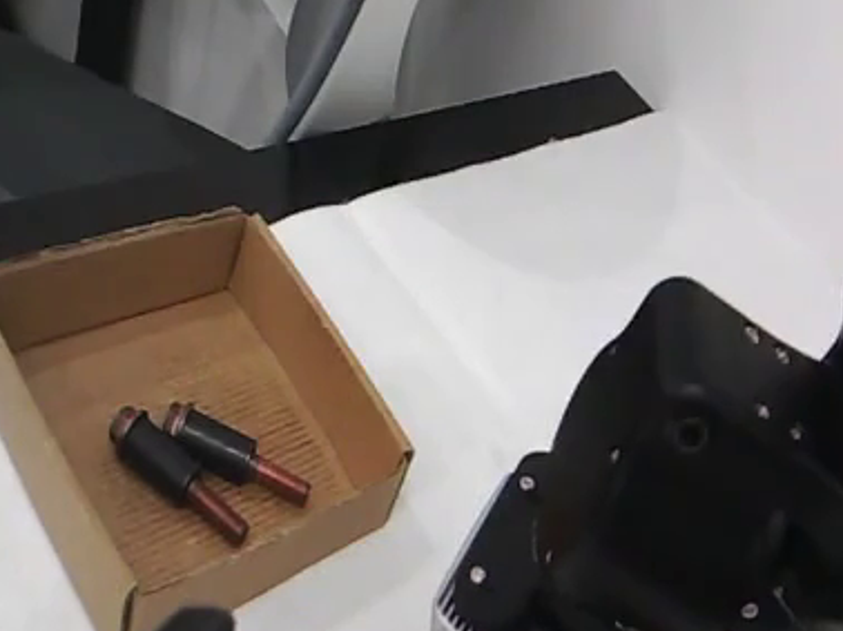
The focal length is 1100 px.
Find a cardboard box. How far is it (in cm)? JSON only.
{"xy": [192, 308], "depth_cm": 51.6}
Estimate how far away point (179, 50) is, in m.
1.19
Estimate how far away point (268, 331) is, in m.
0.51
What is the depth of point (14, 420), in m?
0.42
